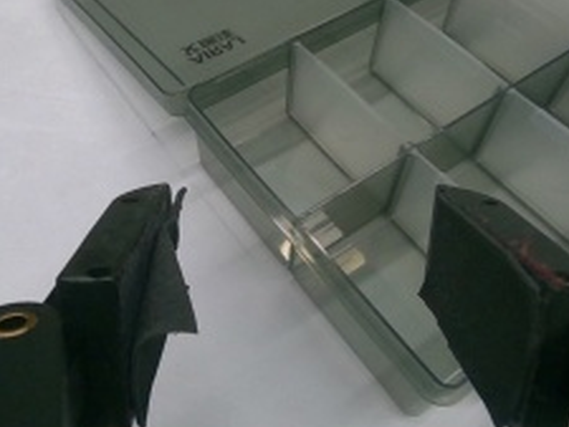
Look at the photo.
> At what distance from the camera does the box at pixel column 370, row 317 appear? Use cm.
15.5
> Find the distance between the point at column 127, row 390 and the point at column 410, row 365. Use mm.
92
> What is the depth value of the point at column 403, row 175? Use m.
0.194
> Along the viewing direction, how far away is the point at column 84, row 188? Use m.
0.219
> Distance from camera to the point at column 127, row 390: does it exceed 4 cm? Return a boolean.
True
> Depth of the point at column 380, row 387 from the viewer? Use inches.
7.3
